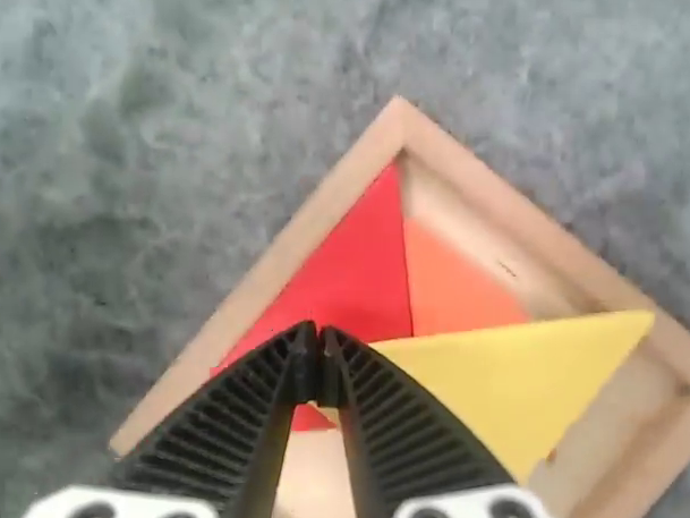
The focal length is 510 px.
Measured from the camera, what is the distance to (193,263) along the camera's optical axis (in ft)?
0.47

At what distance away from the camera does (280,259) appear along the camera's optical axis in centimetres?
13.9

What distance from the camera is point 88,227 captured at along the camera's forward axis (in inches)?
5.63

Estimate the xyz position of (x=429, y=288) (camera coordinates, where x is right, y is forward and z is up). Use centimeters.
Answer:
(2.3, 14.1, -0.8)

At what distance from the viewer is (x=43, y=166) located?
0.14 meters

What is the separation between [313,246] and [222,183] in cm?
3.1

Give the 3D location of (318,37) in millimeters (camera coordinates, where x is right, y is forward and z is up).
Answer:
(-7, 141, 61)

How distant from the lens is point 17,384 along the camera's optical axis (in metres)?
0.14

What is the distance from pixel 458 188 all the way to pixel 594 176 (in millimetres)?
39

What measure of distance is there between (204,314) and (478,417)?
78mm

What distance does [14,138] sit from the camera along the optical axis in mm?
142

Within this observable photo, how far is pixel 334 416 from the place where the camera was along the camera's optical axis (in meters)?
0.14

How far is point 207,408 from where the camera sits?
0.10 m

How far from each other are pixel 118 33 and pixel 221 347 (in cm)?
9.1

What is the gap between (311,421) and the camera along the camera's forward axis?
14.4 cm

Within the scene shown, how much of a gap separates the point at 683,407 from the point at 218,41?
0.16m

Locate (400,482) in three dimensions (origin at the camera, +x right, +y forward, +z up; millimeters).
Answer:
(9, 82, -35)

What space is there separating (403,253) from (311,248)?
25 millimetres
